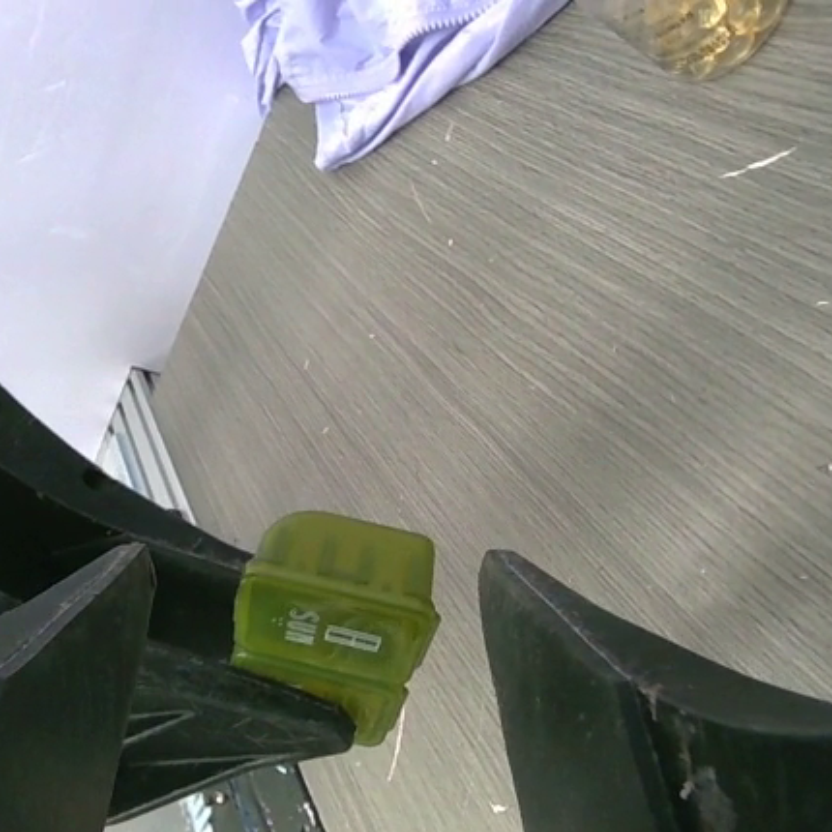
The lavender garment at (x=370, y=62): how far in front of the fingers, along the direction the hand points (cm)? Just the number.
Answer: 39.9
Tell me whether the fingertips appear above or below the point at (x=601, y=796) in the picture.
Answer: above
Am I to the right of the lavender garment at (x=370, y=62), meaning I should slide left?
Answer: no
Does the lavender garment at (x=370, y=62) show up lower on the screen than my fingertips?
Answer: no
